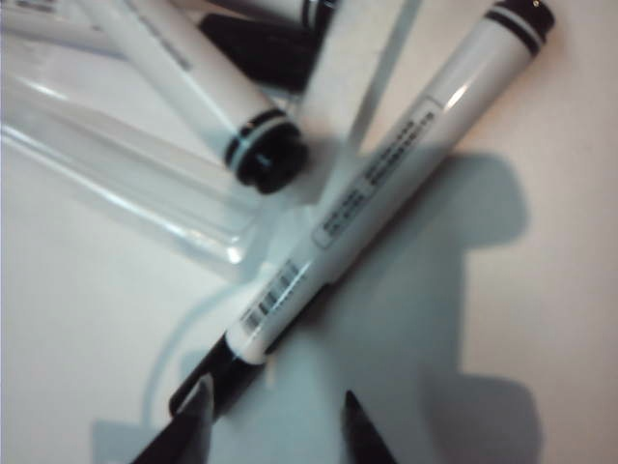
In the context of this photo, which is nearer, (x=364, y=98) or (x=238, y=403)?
(x=364, y=98)

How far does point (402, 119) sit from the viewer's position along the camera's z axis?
0.347ft

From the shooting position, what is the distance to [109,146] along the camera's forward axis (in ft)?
0.460

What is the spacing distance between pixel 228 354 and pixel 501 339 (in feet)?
0.245

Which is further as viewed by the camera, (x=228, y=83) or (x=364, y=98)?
(x=364, y=98)

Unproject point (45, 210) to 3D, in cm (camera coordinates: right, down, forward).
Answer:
(-9.3, -0.8, 15.0)

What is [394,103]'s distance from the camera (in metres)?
0.115

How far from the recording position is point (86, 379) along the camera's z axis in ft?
0.511

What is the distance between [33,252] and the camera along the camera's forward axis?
154 mm

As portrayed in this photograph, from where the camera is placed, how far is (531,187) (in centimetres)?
10.9

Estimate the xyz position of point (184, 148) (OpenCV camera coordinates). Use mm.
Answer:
(-40, -26, 133)

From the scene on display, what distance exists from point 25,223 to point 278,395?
0.106 metres

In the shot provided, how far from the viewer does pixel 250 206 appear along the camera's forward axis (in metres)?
0.130

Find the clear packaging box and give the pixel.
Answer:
(117, 164)

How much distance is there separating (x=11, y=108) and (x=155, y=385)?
4.15 inches

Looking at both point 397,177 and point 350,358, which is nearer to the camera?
point 397,177

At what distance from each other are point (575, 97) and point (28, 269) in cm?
17.7

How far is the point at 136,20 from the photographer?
0.287 ft
